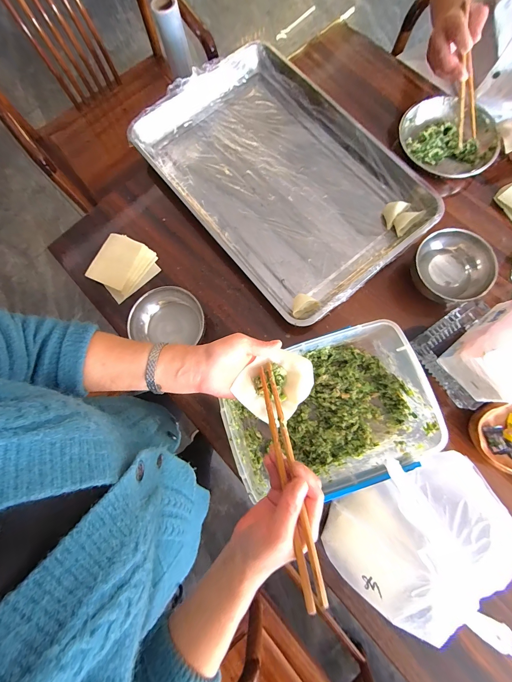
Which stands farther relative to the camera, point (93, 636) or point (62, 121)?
point (62, 121)

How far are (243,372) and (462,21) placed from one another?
2.398 feet

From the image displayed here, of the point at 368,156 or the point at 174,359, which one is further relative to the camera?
the point at 368,156

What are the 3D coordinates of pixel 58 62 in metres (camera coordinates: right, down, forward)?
(-0.883, -1.246, 1.226)

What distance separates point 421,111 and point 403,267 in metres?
0.341

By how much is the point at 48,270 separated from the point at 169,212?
133.8cm

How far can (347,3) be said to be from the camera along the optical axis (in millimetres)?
1597

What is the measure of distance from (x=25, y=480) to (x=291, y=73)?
0.849 m

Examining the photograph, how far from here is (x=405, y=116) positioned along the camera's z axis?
59.9 cm

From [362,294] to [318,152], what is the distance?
0.338 m

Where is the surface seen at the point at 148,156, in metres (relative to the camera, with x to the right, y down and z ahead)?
(-0.230, -0.396, 0.591)

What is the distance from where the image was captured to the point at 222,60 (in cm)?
61.2

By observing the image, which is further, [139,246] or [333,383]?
[139,246]

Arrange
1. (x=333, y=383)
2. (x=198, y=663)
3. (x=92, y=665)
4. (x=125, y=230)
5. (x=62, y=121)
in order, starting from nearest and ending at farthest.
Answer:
1. (x=92, y=665)
2. (x=198, y=663)
3. (x=333, y=383)
4. (x=125, y=230)
5. (x=62, y=121)

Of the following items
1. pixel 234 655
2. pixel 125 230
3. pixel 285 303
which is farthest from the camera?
pixel 234 655

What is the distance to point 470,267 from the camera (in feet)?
1.619

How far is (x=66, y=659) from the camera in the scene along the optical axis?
152 mm

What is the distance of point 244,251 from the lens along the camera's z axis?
0.583m

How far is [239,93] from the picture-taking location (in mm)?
649

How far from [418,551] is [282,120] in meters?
0.851

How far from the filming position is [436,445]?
0.400 m

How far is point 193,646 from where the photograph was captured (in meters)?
0.256

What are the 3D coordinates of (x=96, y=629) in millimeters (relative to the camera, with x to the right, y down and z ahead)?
(-99, 179, 171)
